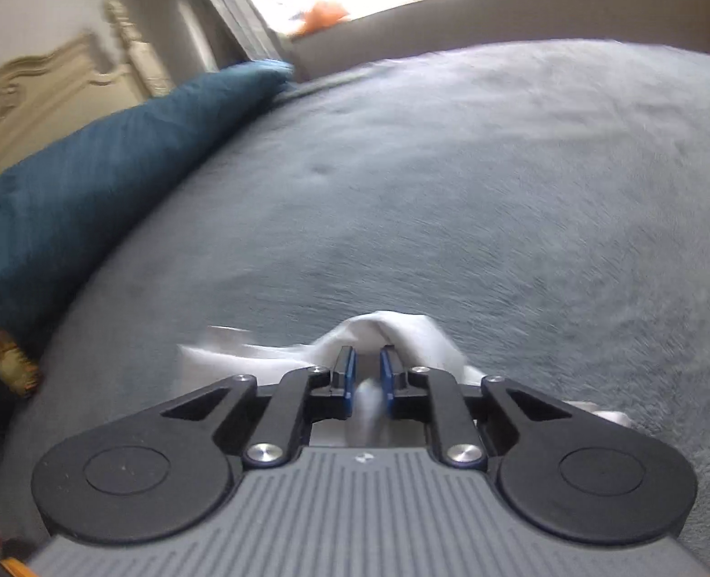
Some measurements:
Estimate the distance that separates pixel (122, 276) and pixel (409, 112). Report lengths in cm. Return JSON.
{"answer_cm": 49}

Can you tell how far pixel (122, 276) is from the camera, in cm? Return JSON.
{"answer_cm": 45}

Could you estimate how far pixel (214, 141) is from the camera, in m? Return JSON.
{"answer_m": 0.67}

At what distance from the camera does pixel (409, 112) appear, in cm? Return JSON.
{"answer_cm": 41}

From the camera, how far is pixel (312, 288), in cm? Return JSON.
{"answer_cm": 24}

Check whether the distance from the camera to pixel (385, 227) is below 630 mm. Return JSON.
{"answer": true}

